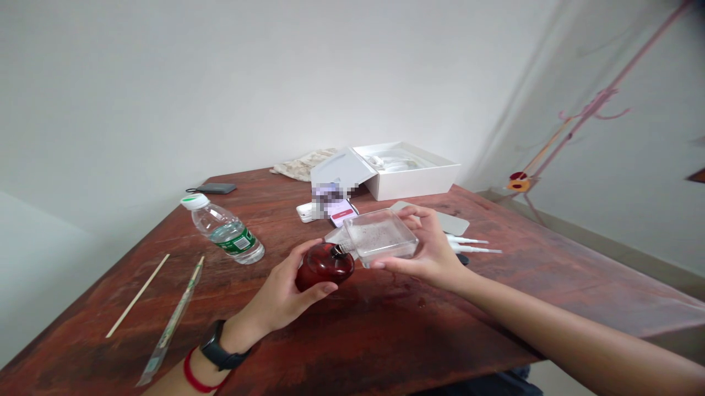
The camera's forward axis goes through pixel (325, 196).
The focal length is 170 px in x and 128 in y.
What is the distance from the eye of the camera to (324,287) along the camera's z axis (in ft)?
0.677

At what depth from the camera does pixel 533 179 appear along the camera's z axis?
3.219 ft

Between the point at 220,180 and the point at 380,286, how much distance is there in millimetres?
869

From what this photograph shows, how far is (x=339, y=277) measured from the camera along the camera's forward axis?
0.233 metres

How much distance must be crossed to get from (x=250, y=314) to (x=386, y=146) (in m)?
0.761

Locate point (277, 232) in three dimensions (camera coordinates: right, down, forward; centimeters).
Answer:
(-12.6, 12.4, 45.1)

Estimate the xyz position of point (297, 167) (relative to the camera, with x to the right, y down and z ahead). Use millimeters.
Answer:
(-124, -175, 756)

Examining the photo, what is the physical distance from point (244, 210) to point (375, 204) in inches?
16.47

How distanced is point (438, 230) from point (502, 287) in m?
0.115

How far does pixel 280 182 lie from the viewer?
739 mm

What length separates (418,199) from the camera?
1.657ft

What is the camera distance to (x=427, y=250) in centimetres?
20.3

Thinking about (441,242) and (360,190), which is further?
(360,190)

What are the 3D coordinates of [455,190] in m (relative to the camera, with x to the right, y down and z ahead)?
(0.395, -0.028, 0.524)

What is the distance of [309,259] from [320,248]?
2.5 centimetres

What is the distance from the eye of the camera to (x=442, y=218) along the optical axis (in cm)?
38.6

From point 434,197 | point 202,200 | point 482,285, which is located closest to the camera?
point 482,285

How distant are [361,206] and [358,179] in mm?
115

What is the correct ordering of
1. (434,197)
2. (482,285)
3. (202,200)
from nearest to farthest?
(482,285) < (202,200) < (434,197)

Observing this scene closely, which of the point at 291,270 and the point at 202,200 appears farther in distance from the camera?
the point at 202,200

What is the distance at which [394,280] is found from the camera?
0.303 metres

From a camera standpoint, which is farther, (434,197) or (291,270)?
(434,197)

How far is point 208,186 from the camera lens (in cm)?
72.6
